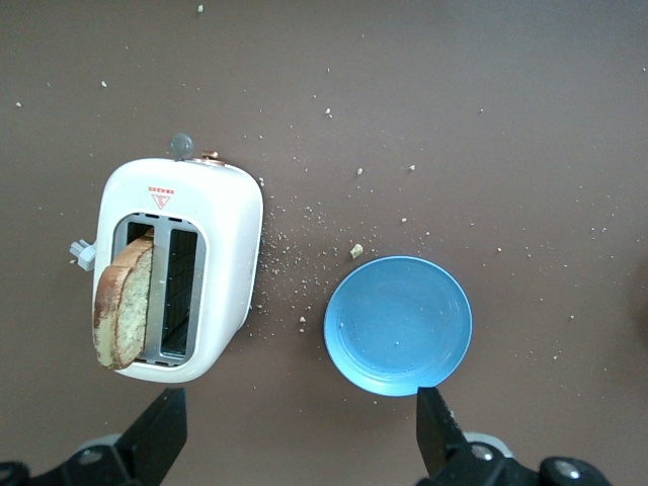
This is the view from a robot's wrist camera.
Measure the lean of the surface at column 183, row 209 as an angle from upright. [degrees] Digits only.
87
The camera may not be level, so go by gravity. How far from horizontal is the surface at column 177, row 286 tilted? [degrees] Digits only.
85
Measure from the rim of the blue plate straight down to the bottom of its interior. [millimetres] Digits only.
20
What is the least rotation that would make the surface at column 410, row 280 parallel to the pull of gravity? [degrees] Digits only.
78
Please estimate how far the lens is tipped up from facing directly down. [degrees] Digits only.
9
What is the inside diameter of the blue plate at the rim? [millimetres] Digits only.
185
